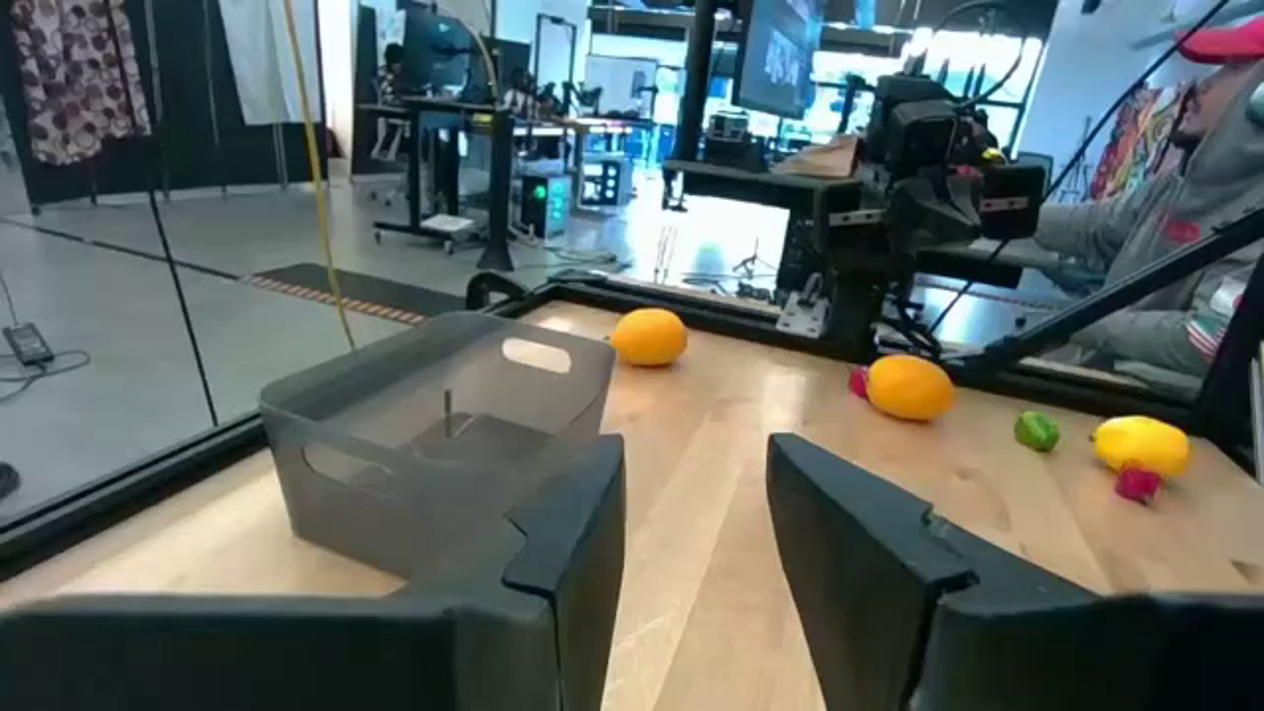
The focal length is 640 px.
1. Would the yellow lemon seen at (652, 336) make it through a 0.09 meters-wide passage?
yep
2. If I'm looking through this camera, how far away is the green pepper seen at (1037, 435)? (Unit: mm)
556
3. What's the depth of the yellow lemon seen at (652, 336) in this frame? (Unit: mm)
623
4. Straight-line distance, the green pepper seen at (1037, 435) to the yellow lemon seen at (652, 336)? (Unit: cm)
35.3
